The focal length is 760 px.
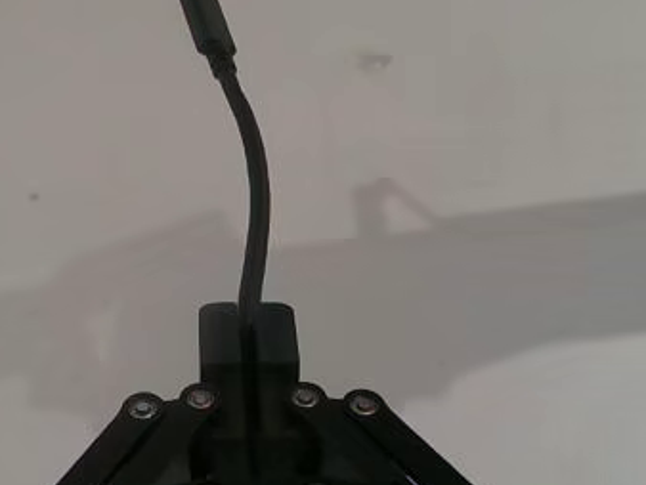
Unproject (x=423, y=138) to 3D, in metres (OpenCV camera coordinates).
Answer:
(0.045, -0.048, 0.361)

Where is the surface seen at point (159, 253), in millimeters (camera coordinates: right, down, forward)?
(-76, 5, 343)

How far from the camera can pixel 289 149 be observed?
1.219 feet

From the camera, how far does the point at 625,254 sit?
301mm

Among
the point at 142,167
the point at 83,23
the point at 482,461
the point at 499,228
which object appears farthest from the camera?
the point at 83,23

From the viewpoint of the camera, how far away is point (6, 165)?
0.408 meters

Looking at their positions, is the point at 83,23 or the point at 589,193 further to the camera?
the point at 83,23

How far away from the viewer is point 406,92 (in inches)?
15.19

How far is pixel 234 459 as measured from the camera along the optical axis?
5.76 inches

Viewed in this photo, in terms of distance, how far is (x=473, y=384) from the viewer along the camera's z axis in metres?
0.275

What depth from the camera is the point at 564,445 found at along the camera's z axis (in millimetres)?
255

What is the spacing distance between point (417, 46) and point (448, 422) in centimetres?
21.9

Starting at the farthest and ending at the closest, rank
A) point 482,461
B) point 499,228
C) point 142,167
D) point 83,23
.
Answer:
point 83,23
point 142,167
point 499,228
point 482,461

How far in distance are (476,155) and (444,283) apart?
0.239 feet

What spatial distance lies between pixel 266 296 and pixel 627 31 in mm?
224

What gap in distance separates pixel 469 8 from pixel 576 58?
0.072m

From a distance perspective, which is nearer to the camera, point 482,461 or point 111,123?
point 482,461

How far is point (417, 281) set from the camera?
30.7cm

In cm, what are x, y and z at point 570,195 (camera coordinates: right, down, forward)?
(10.0, -1.9, 32.4)

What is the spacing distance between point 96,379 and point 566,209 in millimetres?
204

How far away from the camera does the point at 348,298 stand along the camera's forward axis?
1.007 feet

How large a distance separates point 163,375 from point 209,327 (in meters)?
0.138

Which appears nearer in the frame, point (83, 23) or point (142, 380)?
point (142, 380)
